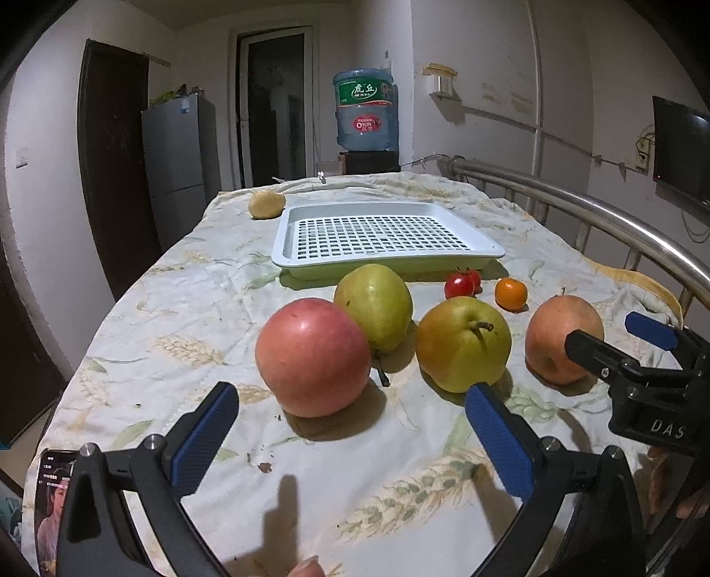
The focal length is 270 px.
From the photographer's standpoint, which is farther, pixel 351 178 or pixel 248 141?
pixel 248 141

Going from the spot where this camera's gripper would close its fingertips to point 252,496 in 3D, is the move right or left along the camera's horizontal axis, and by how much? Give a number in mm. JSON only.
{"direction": "left", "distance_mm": 55}

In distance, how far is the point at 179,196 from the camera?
5.486ft

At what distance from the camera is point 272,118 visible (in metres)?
2.18

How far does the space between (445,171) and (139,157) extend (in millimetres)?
2079

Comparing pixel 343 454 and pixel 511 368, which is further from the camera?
pixel 511 368

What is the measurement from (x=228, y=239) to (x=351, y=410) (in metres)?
0.39

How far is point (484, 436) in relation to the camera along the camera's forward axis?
8.7 cm

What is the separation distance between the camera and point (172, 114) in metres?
1.30

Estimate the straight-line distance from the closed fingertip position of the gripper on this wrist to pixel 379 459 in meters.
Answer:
0.06

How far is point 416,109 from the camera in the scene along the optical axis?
81.6 centimetres

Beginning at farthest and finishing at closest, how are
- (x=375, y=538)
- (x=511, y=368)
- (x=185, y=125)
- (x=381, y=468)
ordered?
1. (x=185, y=125)
2. (x=511, y=368)
3. (x=381, y=468)
4. (x=375, y=538)

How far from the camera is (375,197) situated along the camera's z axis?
0.70 metres

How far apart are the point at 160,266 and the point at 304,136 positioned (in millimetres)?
2530

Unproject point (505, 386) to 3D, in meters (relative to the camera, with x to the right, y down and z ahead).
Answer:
(0.123, 0.064, 0.185)

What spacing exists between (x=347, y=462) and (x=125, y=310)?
1.033 feet

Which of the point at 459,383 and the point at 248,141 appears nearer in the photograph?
the point at 459,383

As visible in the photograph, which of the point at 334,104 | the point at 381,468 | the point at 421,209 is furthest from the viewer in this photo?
the point at 334,104

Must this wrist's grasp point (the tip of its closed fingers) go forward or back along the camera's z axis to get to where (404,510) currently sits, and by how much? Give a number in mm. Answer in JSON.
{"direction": "back", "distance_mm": 18}

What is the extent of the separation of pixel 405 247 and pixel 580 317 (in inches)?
10.69

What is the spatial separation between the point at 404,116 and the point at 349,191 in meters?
0.53

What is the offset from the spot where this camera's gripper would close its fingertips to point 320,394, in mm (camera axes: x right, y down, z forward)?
(-16, 13, 10)

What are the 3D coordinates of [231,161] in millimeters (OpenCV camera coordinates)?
(-1116, -1348, 2123)

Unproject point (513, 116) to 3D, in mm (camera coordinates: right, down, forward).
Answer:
(728, -845, 833)

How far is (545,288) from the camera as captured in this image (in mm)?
314

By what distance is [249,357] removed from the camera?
0.705 feet

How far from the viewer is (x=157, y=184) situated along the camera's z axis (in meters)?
1.57
